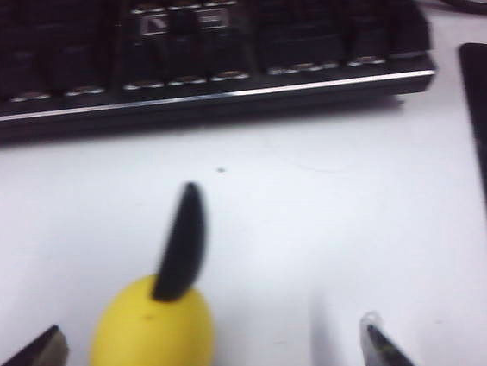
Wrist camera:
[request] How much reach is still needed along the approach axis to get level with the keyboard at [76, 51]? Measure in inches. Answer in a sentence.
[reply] The forward distance from the fingertips along the gripper's pointing direction to the keyboard at [76, 51] is 4.3 in.
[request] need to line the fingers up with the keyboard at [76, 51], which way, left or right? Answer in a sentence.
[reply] To bring the tool in line with the keyboard at [76, 51], nudge it left.
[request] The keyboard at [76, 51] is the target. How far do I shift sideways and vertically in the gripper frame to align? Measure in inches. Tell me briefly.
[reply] It's 2.7 in left and 1.6 in up.
